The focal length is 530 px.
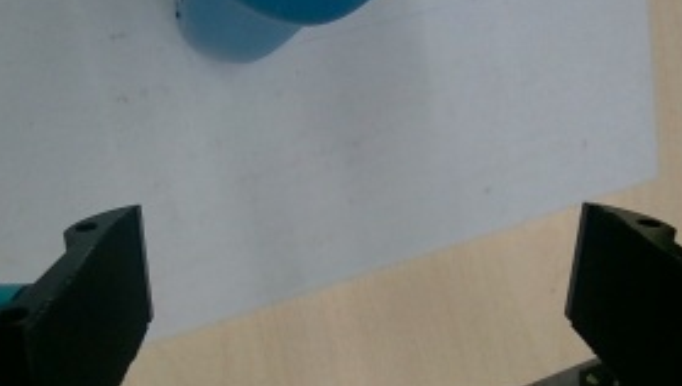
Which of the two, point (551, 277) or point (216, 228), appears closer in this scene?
point (216, 228)

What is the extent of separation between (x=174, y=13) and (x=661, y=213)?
315 mm

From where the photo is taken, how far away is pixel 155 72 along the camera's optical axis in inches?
9.26

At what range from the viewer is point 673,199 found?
0.352 metres

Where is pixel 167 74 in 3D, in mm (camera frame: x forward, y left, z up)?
(237, 79, 54)

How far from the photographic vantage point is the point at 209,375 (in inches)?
10.82

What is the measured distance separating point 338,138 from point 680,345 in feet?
0.670

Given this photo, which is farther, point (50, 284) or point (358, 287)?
point (358, 287)

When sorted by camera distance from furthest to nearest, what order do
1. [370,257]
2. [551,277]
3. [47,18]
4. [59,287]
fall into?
[551,277] > [370,257] > [47,18] > [59,287]

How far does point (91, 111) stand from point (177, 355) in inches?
5.07

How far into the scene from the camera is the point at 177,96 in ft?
0.790

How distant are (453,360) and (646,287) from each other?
255 millimetres

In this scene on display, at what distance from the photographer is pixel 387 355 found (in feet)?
1.011

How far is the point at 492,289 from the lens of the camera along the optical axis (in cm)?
32.2

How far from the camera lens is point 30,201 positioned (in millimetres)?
229

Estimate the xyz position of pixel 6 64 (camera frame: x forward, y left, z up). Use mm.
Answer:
(215, 142, 55)

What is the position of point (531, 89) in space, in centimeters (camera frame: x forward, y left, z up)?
(30.1, -10.4, 5.7)

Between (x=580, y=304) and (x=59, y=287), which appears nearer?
(x=59, y=287)

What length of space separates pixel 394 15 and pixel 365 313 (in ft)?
0.521

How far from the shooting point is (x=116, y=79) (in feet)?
0.757

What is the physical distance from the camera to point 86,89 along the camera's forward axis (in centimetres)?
22.7

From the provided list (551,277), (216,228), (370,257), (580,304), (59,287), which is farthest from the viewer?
(551,277)

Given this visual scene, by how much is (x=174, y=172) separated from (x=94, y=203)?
0.040m
